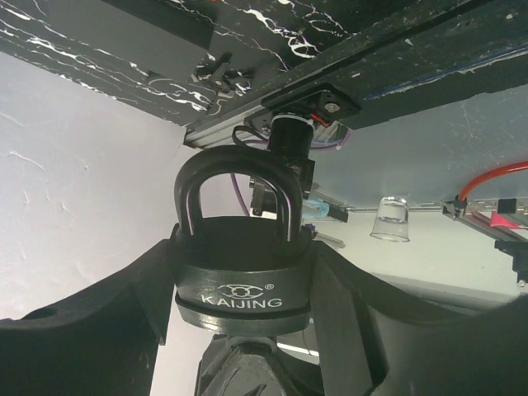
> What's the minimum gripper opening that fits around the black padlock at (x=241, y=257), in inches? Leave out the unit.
2.0
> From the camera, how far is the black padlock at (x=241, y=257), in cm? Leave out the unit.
12.5
